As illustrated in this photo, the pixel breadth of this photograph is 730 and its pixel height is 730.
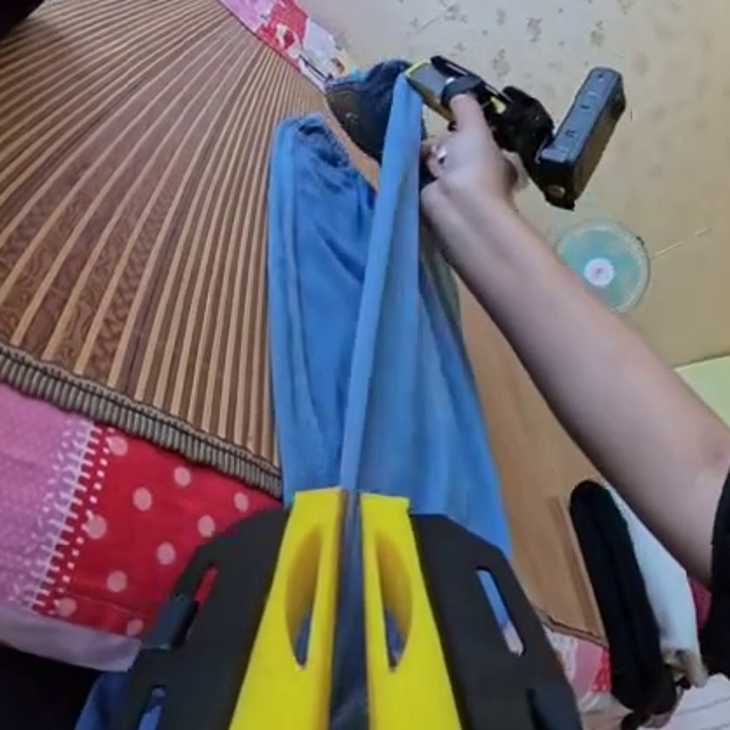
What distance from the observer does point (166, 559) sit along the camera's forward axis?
18.3 centimetres

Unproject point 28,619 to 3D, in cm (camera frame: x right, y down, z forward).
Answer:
(-13.6, 9.1, 14.9)

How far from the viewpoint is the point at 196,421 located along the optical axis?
0.225 meters

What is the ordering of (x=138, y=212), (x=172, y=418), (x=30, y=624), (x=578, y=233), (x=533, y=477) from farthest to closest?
(x=578, y=233) → (x=533, y=477) → (x=138, y=212) → (x=172, y=418) → (x=30, y=624)

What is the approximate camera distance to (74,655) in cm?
18.4

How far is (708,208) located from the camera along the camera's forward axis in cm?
202.5

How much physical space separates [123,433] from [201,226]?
193 mm

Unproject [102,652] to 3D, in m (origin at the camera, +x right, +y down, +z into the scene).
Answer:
(-0.124, 0.125, 0.180)

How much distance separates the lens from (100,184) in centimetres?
27.6

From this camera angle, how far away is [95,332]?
8.26 inches

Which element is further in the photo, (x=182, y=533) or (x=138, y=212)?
(x=138, y=212)

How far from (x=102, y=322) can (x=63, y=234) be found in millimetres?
59

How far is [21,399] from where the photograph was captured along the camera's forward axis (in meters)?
0.165

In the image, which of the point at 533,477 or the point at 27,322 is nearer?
the point at 27,322

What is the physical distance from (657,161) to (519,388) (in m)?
1.629

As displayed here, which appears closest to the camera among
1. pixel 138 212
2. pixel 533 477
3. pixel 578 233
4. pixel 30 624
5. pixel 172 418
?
pixel 30 624

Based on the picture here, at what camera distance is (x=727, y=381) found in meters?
2.523

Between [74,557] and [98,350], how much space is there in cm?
9.3

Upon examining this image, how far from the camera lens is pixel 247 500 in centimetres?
22.5

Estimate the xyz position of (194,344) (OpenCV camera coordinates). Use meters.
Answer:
(-0.090, -0.013, 0.257)

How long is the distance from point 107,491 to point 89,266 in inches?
4.84

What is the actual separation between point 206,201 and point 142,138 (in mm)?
73

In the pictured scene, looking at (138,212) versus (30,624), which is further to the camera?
(138,212)
